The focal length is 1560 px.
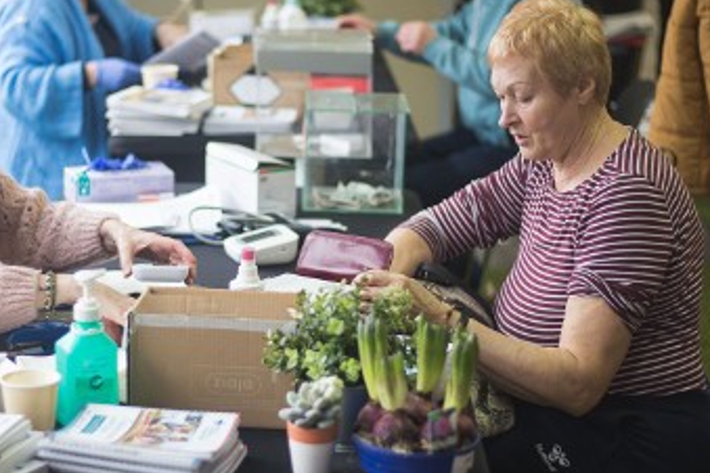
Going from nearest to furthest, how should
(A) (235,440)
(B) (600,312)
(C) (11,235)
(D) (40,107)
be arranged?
(A) (235,440)
(B) (600,312)
(C) (11,235)
(D) (40,107)

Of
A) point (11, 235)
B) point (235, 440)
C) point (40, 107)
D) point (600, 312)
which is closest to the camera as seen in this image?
point (235, 440)

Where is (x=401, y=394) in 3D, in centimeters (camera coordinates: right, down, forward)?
(6, 20, 202)

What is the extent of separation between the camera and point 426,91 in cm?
741

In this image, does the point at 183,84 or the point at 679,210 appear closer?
the point at 679,210

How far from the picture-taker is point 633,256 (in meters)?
2.52

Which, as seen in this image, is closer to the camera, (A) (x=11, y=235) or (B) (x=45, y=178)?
(A) (x=11, y=235)

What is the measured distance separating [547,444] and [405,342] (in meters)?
0.51

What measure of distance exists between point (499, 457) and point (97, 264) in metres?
0.92

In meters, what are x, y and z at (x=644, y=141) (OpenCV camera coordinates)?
(0.48, -0.16, 2.65)

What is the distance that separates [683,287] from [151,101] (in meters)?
2.10

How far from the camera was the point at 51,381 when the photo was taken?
2112 millimetres

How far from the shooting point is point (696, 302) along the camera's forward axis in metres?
2.65

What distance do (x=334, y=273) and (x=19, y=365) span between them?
761mm

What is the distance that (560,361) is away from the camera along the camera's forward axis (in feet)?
8.13

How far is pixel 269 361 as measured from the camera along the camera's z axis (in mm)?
2114

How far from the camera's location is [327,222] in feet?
11.0

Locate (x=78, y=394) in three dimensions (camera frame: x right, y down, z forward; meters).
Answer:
(-0.39, 0.22, 2.19)

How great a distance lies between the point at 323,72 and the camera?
4.78 metres

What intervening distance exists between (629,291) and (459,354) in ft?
1.82

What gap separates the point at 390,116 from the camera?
3901 mm

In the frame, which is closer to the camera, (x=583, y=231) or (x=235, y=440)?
(x=235, y=440)

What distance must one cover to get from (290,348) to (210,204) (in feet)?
4.44
